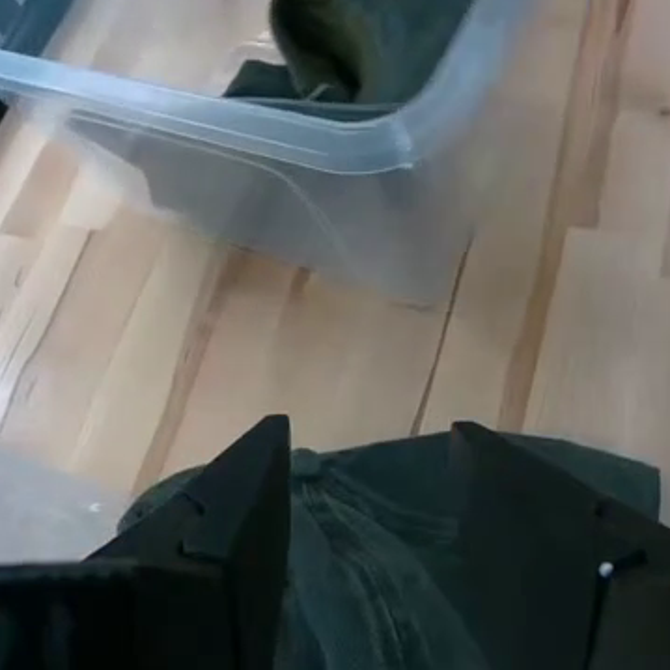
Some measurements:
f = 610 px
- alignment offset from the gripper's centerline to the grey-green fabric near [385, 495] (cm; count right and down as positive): [1.6, 9.5]
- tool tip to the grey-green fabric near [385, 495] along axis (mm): 123
